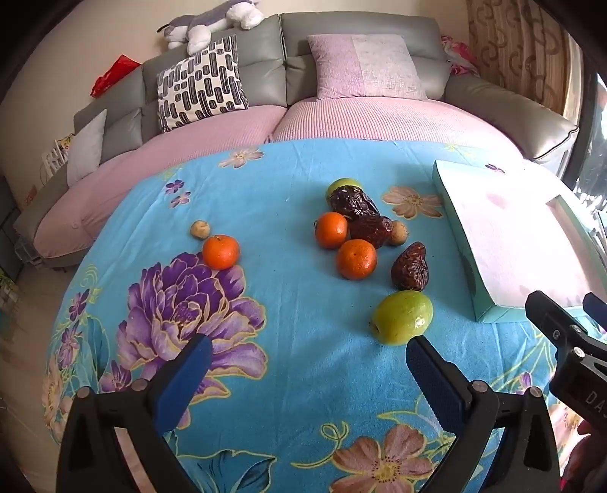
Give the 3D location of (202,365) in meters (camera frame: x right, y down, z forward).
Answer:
(-0.048, 0.045, 0.093)

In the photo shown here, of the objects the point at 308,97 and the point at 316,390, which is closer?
the point at 316,390

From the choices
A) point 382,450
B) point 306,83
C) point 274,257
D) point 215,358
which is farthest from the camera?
point 306,83

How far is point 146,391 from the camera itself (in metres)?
0.06

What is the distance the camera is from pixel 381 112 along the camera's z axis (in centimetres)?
48.6

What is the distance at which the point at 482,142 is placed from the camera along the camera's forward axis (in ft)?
1.32

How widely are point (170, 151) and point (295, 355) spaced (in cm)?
66.8

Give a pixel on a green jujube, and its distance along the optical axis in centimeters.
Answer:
(401,316), 14.9 centimeters

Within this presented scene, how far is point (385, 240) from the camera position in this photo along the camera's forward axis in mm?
204

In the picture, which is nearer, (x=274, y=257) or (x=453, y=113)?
(x=274, y=257)

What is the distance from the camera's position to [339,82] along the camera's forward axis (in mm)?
599

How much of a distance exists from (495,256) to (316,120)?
498 mm

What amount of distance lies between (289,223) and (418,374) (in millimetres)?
211

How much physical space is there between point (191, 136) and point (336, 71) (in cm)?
53.4

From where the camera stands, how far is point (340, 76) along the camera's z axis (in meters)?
0.59

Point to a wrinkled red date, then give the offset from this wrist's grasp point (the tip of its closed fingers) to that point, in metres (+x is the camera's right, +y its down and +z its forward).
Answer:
(411, 266), offset (0.084, -0.036, 0.045)

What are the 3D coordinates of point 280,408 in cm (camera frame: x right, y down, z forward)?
(-1.9, 9.9, 14.1)

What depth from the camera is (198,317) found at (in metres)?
0.19

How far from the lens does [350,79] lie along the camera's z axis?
58.7 cm
